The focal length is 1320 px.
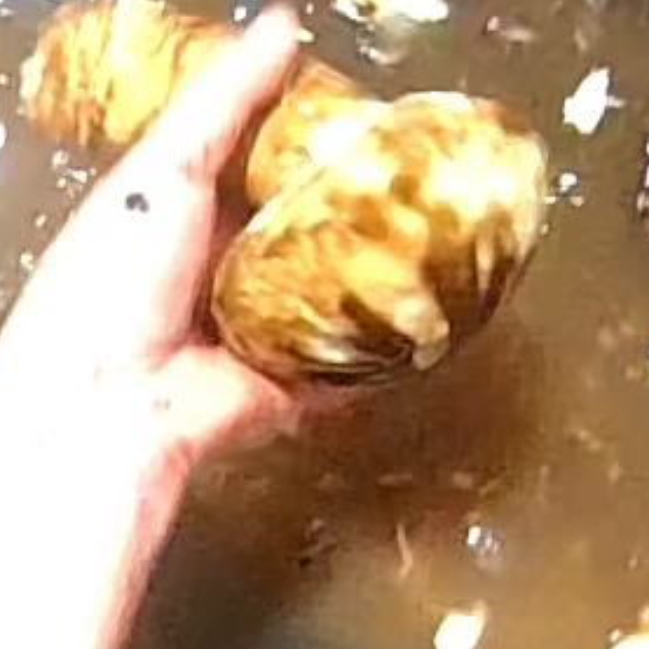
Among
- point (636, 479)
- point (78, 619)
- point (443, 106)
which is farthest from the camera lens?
point (636, 479)

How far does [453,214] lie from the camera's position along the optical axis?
309mm

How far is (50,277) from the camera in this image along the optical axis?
310 millimetres

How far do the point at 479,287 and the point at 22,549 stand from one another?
0.125m

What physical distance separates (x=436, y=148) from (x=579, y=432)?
0.197 metres

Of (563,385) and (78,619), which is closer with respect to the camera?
(78,619)

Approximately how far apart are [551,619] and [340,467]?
95 millimetres

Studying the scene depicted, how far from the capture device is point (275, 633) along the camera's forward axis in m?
0.467

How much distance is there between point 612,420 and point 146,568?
0.739 ft

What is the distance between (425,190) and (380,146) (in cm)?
1.5

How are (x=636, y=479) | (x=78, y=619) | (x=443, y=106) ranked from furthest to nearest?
(x=636, y=479) → (x=443, y=106) → (x=78, y=619)

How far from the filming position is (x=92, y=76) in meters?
0.356

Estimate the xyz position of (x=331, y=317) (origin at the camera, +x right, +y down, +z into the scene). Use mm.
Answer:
(2, -2, 311)

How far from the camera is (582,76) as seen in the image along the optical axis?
0.489 m

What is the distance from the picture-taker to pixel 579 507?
1.562 ft

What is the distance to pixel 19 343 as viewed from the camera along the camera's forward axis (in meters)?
0.304

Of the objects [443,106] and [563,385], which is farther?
[563,385]

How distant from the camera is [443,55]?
481 mm

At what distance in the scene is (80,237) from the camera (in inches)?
12.24

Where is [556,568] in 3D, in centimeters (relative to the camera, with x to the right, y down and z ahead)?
(8.4, 8.9, 47.3)

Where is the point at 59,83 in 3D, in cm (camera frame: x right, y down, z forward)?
(-7.1, -6.5, 35.9)

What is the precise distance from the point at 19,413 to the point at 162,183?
6.4cm

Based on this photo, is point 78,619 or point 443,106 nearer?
point 78,619
